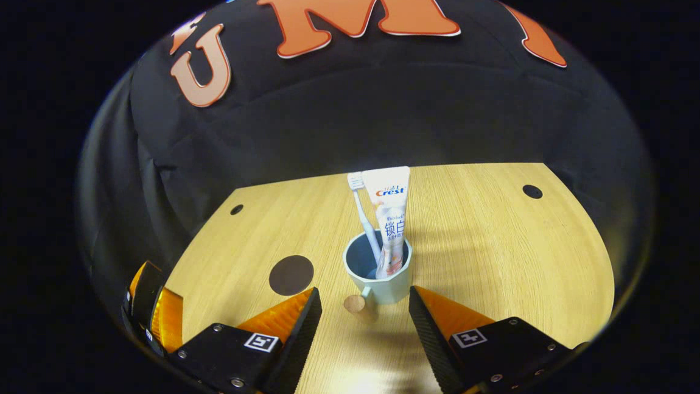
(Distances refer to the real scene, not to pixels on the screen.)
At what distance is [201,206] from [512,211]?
0.976 meters

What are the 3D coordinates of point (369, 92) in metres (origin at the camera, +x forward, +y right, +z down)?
(0.345, 0.036, -0.245)

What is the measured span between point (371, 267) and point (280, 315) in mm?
181

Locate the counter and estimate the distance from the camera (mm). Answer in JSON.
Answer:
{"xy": [503, 251], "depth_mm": 236}

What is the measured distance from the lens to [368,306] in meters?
0.175

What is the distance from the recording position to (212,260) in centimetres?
38.6

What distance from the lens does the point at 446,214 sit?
1.137ft

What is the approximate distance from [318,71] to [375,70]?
116 millimetres

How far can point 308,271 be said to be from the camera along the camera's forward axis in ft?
1.021

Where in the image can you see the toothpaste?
(389, 226)

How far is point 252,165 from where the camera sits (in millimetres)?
582

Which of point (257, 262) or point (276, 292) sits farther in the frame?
point (257, 262)

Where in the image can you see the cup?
(377, 274)

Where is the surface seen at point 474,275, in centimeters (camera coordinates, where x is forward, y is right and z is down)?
(22.4, 18.5, 13.1)

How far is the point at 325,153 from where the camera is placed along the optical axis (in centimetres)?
50.3

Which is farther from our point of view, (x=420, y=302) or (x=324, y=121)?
(x=324, y=121)

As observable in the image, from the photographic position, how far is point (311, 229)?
40.5 centimetres

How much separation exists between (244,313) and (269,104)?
509 millimetres

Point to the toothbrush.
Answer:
(364, 218)

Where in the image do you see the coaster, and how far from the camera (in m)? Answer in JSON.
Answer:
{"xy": [290, 274], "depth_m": 0.312}

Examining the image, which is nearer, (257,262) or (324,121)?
(257,262)

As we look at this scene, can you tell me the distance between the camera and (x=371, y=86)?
0.334 meters
